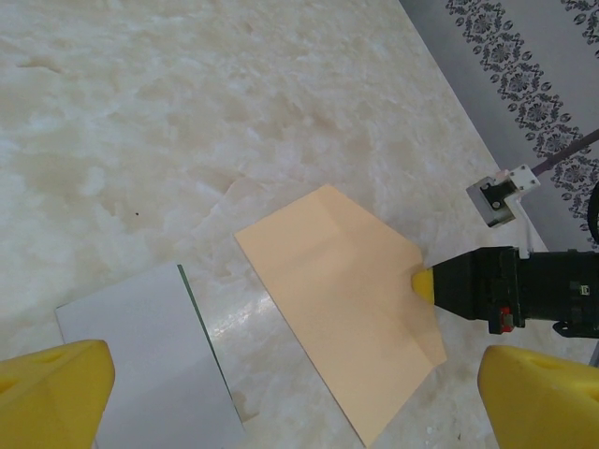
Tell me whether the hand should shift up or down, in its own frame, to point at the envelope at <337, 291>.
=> In the gripper's frame, pointing straight at the envelope at <337, 291> requires the gripper to move down.
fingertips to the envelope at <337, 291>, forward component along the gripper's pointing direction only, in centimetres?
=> The fingertips would draw even with the envelope at <337, 291> after a forward move of 22.8 centimeters.
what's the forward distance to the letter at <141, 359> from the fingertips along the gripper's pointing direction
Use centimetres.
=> For the fingertips to be even with the letter at <141, 359>, the arm must advance 11.9 centimeters.
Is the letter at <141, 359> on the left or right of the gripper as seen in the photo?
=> The letter at <141, 359> lies to the gripper's left.
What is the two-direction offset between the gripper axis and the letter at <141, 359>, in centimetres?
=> In gripper coordinates, pointing the fingers straight at the letter at <141, 359> calls for a shift of 10.7 centimeters to the left and 12.3 centimeters down.
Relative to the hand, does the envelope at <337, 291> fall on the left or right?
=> To center on the envelope at <337, 291>, the arm must translate right.
